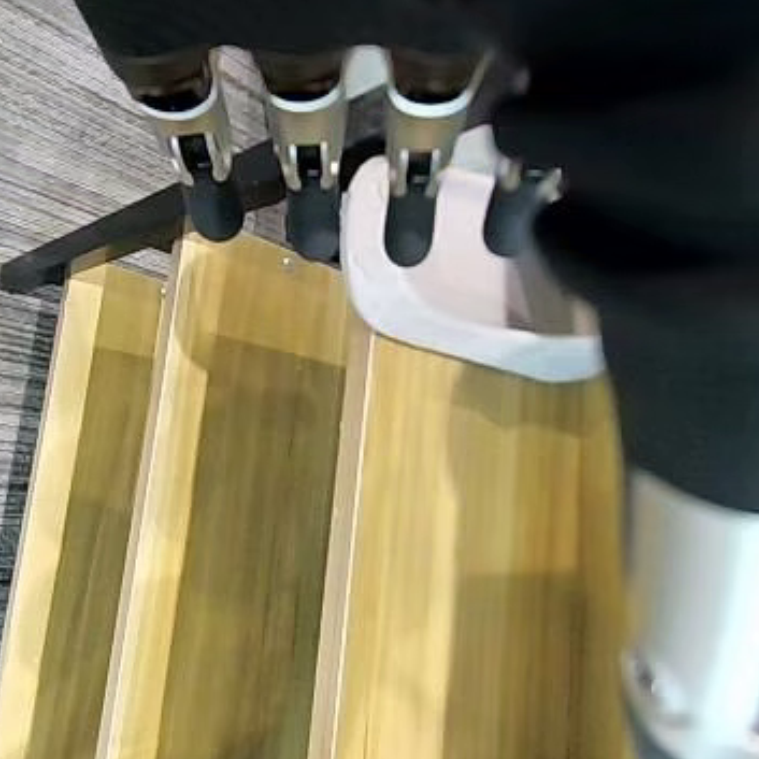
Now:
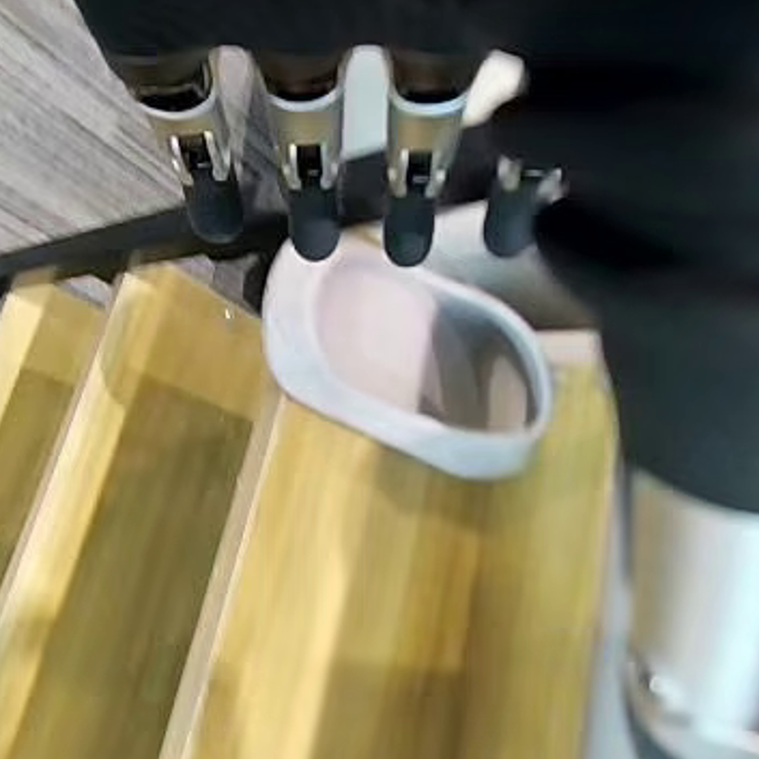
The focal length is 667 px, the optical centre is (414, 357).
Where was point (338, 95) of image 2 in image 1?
on the gripper
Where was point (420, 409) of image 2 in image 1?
[508, 323]
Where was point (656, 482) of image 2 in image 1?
on the gripper
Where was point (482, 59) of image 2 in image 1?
on the gripper
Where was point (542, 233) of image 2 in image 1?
on the gripper
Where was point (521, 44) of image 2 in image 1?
on the gripper
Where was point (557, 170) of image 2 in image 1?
on the gripper
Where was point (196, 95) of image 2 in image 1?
on the gripper
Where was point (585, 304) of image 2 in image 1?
on the gripper
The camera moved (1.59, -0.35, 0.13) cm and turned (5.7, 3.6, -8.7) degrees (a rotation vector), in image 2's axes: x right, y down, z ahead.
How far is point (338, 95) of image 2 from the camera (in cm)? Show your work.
In image 1: it moves with the camera, so can't triangulate
Depth by eye ≈ 12.9 cm
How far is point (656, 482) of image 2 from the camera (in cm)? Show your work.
In image 1: it moves with the camera, so can't triangulate
Depth by eye ≈ 6.0 cm
